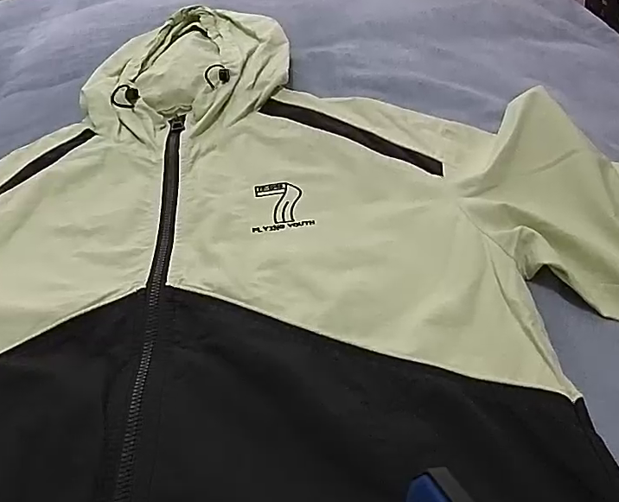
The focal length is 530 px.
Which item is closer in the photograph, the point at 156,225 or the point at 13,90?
the point at 156,225

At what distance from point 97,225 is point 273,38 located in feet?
1.094

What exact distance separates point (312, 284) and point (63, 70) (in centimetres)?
57.1

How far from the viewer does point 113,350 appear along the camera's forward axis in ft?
1.068

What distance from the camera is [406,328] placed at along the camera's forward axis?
0.330 meters

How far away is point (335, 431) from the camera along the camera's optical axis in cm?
27.3

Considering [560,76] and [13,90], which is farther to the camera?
[13,90]

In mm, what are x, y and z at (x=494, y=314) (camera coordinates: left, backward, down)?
(-122, -329, 38)

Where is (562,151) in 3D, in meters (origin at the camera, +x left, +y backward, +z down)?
(-0.219, -0.410, -0.088)

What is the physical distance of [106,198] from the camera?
0.465 m

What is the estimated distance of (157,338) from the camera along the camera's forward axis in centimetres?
33.1

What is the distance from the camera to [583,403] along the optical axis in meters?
0.272

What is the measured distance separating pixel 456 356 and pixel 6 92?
0.721m

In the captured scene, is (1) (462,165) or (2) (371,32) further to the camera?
(2) (371,32)

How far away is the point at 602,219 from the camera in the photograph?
1.225ft

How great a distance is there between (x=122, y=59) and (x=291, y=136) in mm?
300

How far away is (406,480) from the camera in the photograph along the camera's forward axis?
0.249 meters

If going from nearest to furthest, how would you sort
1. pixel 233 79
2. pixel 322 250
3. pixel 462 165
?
pixel 322 250
pixel 462 165
pixel 233 79

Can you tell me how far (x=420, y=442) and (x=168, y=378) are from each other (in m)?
0.154

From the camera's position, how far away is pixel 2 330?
339mm

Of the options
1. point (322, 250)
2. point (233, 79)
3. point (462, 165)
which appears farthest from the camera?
point (233, 79)

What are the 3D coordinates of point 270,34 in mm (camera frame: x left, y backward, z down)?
(38, -626, -273)

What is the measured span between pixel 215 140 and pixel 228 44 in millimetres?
199
